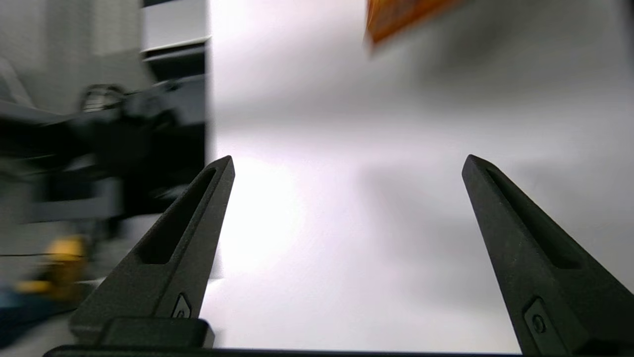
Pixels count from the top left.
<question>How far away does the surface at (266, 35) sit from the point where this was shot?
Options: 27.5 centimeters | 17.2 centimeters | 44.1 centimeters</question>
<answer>27.5 centimeters</answer>
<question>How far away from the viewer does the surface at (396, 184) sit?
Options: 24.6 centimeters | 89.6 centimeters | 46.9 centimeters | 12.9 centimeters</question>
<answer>24.6 centimeters</answer>
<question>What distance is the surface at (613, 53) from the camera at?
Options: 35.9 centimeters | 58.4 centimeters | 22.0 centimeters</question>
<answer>22.0 centimeters</answer>
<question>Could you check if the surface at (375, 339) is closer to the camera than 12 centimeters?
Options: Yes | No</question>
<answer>No</answer>
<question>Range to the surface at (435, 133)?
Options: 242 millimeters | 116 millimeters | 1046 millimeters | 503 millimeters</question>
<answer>242 millimeters</answer>
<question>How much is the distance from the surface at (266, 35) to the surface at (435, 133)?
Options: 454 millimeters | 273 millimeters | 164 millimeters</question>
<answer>164 millimeters</answer>
